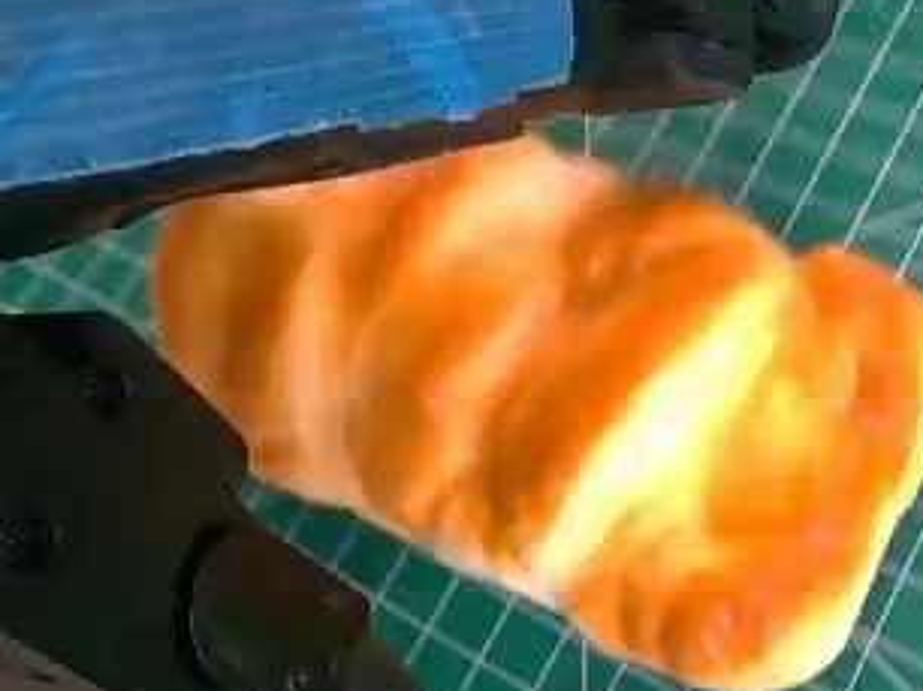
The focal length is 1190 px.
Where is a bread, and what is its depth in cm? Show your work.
Location: (550, 363)
Edge pixels: (165, 226), (893, 517)
Apparent size = sqrt((893 - 165)^2 + (517 - 226)^2) = 784 px
Physical size: about 10.4 cm
Distance = focal length * physical size / apparent size = 1190 * 10.4 / 784 = 15.8 cm
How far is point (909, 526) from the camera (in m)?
0.166
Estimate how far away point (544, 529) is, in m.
0.138
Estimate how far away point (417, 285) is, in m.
0.152
